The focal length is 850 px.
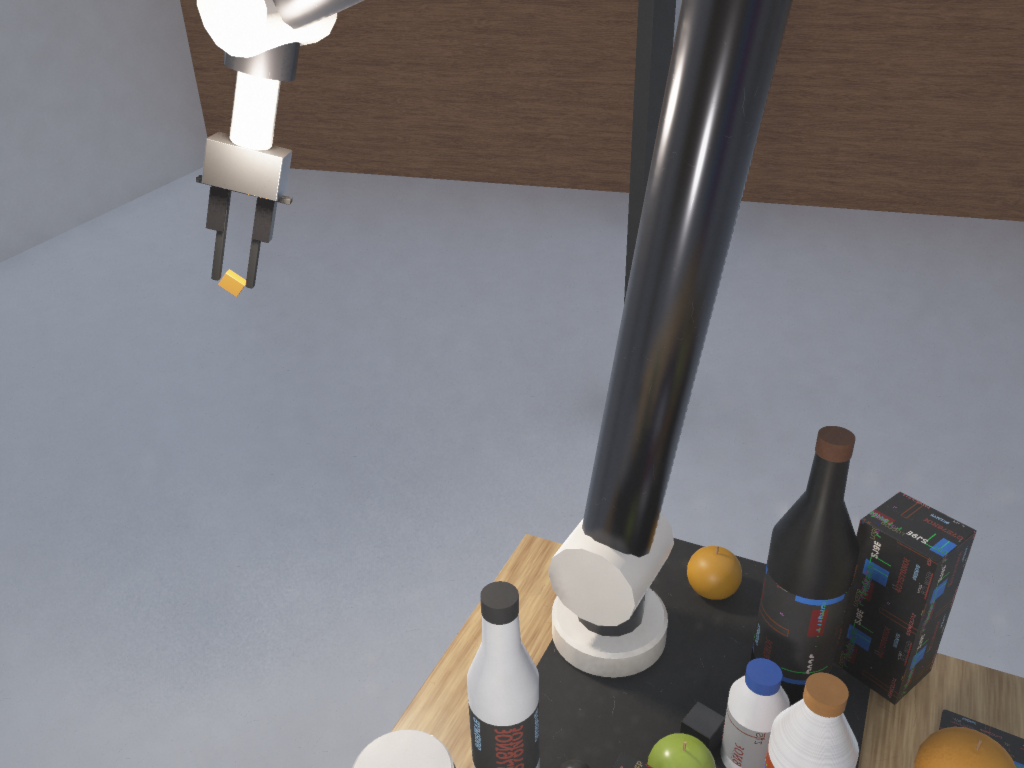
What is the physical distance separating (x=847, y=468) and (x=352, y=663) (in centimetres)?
121.8

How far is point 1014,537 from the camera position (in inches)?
76.50

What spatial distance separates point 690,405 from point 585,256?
117.6 cm

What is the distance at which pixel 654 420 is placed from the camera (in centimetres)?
72.9

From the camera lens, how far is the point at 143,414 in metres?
2.487

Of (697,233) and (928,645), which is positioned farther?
(928,645)

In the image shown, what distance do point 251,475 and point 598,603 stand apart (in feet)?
5.164

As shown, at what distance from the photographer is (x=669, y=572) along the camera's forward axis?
1009 mm

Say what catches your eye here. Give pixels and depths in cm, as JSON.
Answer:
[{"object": "bottle", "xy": [752, 714], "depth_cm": 73.6}]

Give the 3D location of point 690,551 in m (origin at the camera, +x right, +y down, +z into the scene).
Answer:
(0.218, 0.204, 1.040)

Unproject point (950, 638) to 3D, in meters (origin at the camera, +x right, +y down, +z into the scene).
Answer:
(0.870, 0.505, 1.691)

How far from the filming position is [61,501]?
2.138 m

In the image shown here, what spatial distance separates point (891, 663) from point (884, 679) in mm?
25

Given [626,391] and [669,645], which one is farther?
[669,645]

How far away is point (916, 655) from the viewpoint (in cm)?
81.9

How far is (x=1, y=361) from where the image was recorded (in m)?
2.791

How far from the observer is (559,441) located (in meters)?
2.319

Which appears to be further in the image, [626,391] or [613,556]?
[613,556]
